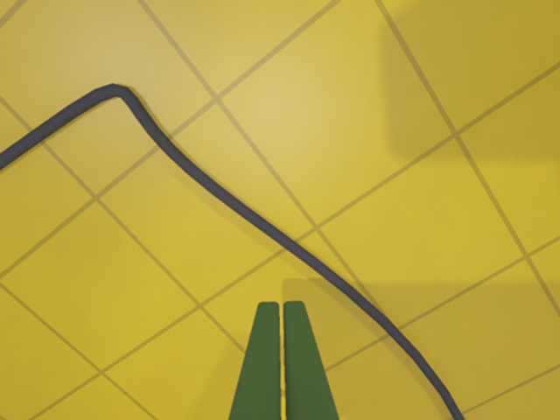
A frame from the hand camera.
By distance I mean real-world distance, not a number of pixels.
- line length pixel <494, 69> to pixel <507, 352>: 102 millimeters.
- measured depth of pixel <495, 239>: 120 millimeters.
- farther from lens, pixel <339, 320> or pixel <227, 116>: Pixel <339, 320>.
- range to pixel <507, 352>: 136 millimeters.
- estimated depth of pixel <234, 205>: 113 millimeters.
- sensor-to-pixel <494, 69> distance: 102 millimeters.
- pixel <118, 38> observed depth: 100 millimeters.
